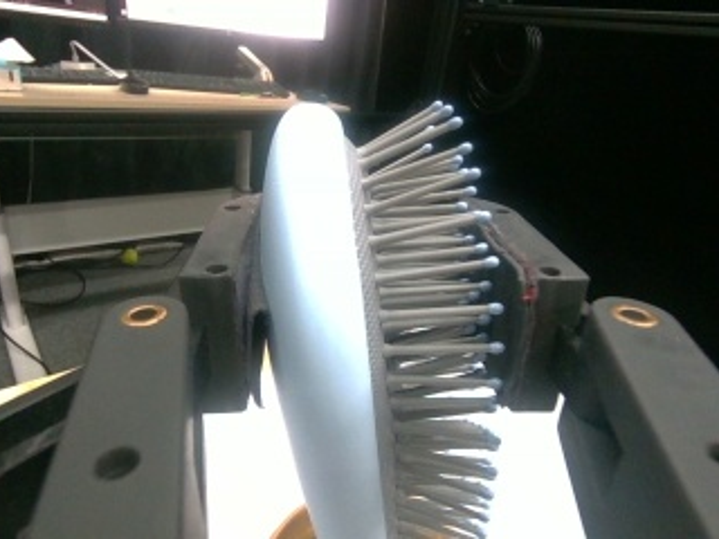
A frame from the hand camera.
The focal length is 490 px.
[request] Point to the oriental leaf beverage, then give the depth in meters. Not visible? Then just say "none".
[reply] none
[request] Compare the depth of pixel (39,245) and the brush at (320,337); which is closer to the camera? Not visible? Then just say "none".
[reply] The brush at (320,337) sits closer.
